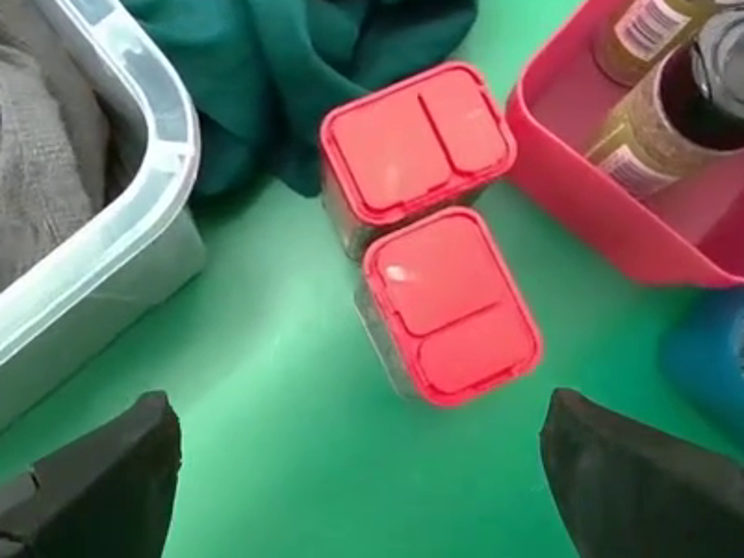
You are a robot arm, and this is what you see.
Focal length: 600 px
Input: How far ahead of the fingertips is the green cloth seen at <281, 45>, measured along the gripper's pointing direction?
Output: ~15.1 cm
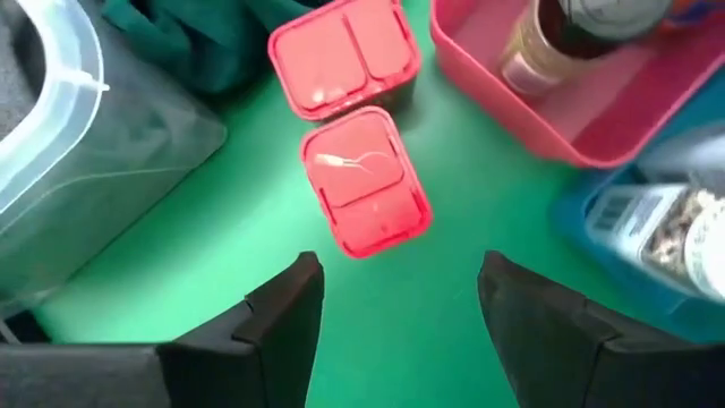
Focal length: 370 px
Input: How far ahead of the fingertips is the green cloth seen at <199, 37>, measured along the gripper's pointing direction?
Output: ~12.5 cm
